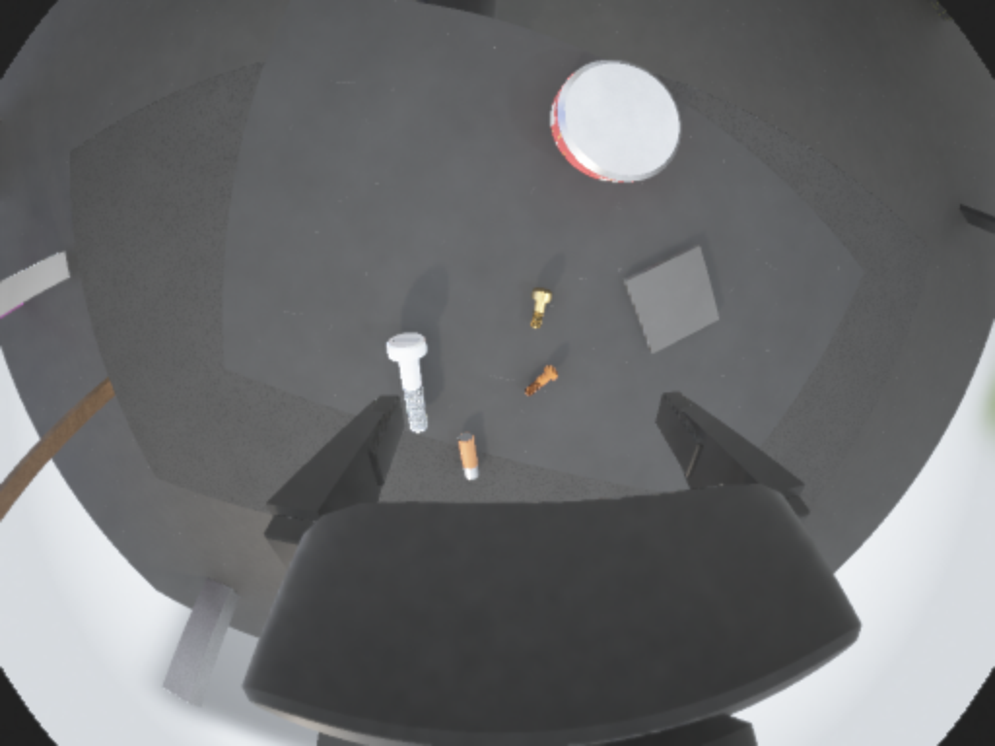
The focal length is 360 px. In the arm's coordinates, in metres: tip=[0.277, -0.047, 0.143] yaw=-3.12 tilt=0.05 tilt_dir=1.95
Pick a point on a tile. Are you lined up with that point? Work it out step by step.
Tile: pixel (673, 298)
Going straight down, the gripper lands at: (509, 272)
Gap right in the image ≈ 0.133 m
Gap up in the image ≈ -0.015 m
Image right, in the arm's axes = (cos(yaw), sin(yaw)) = (cos(-3.12), sin(-3.12)) = (-1.000, -0.022)
Image up, in the arm's axes = (-sin(yaw), cos(yaw)) = (0.022, -1.000)
Move = gap right × image right + gap up × image up = 0.133 × (-1.000, -0.022) + (-0.015) × (0.022, -1.000) = (-0.133, 0.012) m
Goal = tip + move = (0.277, -0.047) + (-0.133, 0.012) = (0.144, -0.035) m
Length of the move = √((-0.133)² + 0.012²) = 0.134 m
Lined up (within 0.02 m)? 0.134 ≥ 0.02, so no
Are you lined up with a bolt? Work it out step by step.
Bolt: pixel (539, 305)
Going straight down, the gripper lands at: (509, 272)
Gap right in the image ≈ 0.022 m
Gap up in the image ≈ -0.022 m
Image right, in the arm's axes = (cos(yaw), sin(yaw)) = (cos(-3.12), sin(-3.12)) = (-1.000, -0.022)
Image up, in the arm's axes = (-sin(yaw), cos(yaw)) = (0.022, -1.000)
Move = gap right × image right + gap up × image up = 0.022 × (-1.000, -0.022) + (-0.022) × (0.022, -1.000) = (-0.022, 0.022) m
Goal = tip + move = (0.277, -0.047) + (-0.022, 0.022) = (0.255, -0.025) m
Length of the move = √((-0.022)² + 0.022²) = 0.031 m
Lined up (within 0.02 m)? 0.031 ≥ 0.02, so no
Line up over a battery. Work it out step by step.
Battery: pixel (469, 455)
Going straight down, the gripper lands at: (509, 272)
Gap right in the image ≈ -0.038 m
Gap up in the image ≈ -0.166 m
Image right, in the arm's axes = (cos(yaw), sin(yaw)) = (cos(-3.12), sin(-3.12)) = (-1.000, -0.022)
Image up, in the arm's axes = (-sin(yaw), cos(yaw)) = (0.022, -1.000)
Move = gap right × image right + gap up × image up = -0.038 × (-1.000, -0.022) + (-0.166) × (0.022, -1.000) = (0.034, 0.167) m
Goal = tip + move = (0.277, -0.047) + (0.034, 0.167) = (0.311, 0.120) m
Length of the move = √(0.034² + 0.167²) = 0.170 m
Lined up before the move (within 0.02 m)? 0.170 ≥ 0.02, so no
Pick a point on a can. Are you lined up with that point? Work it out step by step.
Can: pixel (617, 121)
Going straight down, the gripper lands at: (509, 272)
Gap right in the image ≈ 0.065 m
Gap up in the image ≈ 0.112 m
Image right, in the arm's axes = (cos(yaw), sin(yaw)) = (cos(-3.12), sin(-3.12)) = (-1.000, -0.022)
Image up, in the arm's axes = (-sin(yaw), cos(yaw)) = (0.022, -1.000)
Move = gap right × image right + gap up × image up = 0.065 × (-1.000, -0.022) + 0.112 × (0.022, -1.000) = (-0.063, -0.113) m
Goal = tip + move = (0.277, -0.047) + (-0.063, -0.113) = (0.214, -0.160) m
Length of the move = √((-0.063)² + (-0.113)²) = 0.129 m
Lined up (within 0.02 m)? 0.129 ≥ 0.02, so no
